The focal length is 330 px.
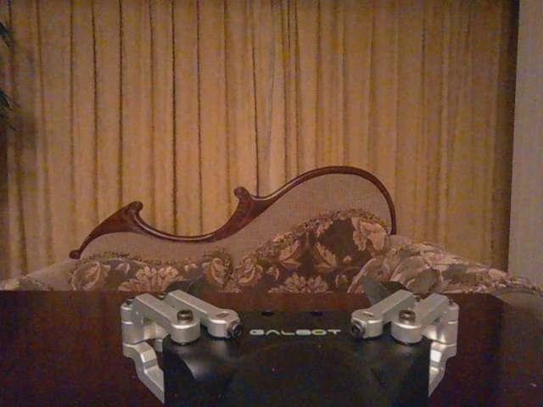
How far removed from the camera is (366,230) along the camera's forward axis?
4.803 ft

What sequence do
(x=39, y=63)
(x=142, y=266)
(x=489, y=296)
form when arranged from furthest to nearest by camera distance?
(x=39, y=63) → (x=142, y=266) → (x=489, y=296)

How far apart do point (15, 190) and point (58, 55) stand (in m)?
0.954

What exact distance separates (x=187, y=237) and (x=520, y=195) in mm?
1838

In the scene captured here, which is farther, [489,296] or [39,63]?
[39,63]

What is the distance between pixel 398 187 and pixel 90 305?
7.032 feet

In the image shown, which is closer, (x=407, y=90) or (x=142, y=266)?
(x=142, y=266)

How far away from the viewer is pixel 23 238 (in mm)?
2271

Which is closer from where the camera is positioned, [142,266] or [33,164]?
[142,266]

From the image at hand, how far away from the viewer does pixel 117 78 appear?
220.3 centimetres

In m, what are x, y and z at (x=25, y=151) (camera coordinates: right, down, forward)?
(-1.644, -0.370, 2.225)

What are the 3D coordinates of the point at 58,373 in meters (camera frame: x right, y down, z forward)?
(-0.209, 0.167, 0.327)

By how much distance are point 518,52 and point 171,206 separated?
2.273 m

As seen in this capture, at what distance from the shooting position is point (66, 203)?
2270 millimetres

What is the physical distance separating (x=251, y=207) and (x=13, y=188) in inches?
67.29

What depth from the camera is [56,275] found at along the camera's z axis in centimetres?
147.2

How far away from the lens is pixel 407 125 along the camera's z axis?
2.247m

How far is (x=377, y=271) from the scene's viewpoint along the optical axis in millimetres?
1141

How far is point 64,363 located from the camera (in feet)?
1.137

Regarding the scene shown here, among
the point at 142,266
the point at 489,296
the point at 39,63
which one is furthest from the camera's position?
the point at 39,63

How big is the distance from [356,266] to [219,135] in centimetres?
130.8

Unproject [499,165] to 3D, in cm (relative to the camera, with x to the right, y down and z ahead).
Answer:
(158.7, -27.5, 225.6)

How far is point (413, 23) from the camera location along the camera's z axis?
221.9cm
